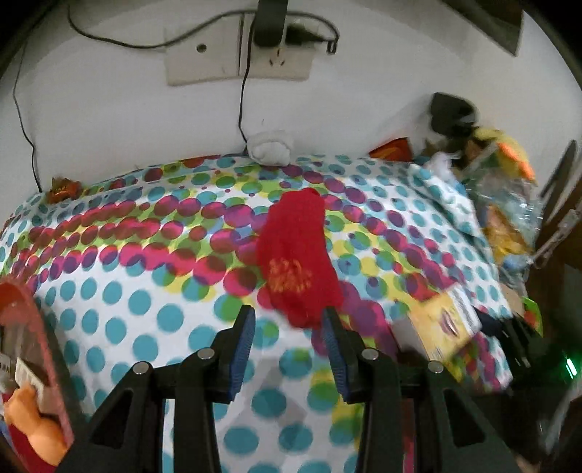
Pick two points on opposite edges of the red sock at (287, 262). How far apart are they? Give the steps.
Physical size ≈ 5.0 cm
Endpoints: (260, 268), (327, 254)
Size in pixels = √((327 − 260)² + (268 − 254)²) = 68 px
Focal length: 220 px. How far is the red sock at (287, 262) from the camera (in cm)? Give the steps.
Distance = focal length × physical size ÷ size in pixels = 220 × 5.0 ÷ 68 = 16.2 cm
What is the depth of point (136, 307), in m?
0.15
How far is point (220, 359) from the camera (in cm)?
7.3
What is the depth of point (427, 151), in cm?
33.0
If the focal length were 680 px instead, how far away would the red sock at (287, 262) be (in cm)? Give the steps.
Distance = focal length × physical size ÷ size in pixels = 680 × 5.0 ÷ 68 = 50.0 cm
